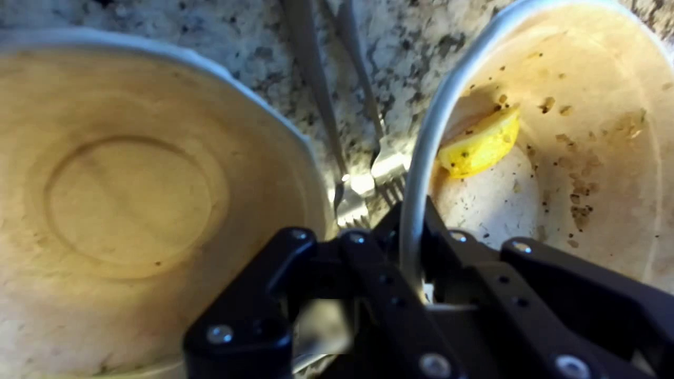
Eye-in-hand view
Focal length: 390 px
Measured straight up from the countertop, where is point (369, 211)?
0 mm
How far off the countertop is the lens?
227 mm
